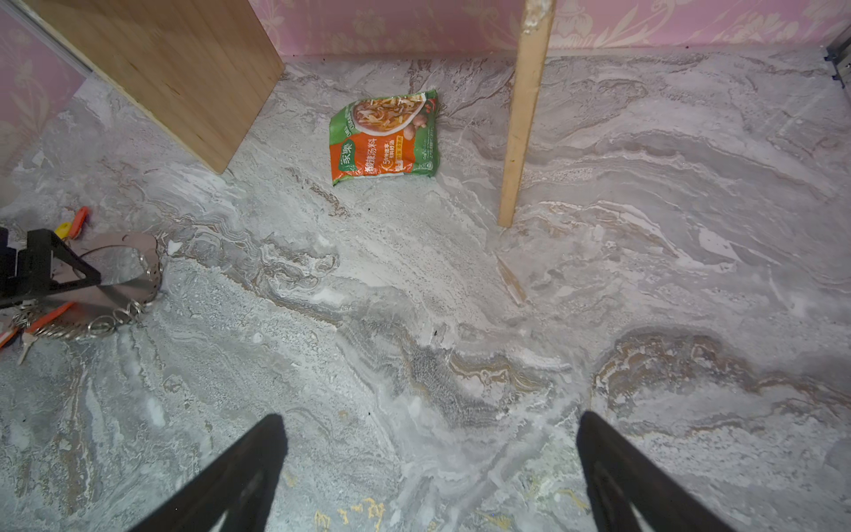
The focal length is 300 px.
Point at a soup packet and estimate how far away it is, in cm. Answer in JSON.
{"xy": [384, 138], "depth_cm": 36.4}
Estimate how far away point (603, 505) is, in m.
0.08
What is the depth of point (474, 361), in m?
0.27
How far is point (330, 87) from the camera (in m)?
0.44
